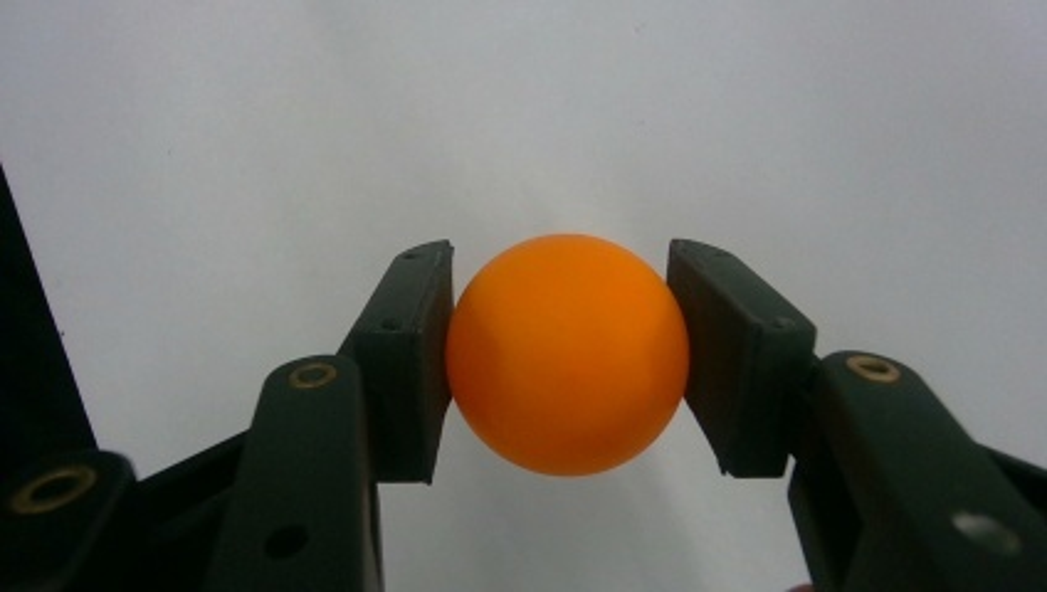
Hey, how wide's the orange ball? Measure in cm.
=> approximately 4.2 cm
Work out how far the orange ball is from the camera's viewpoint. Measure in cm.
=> approximately 8.8 cm
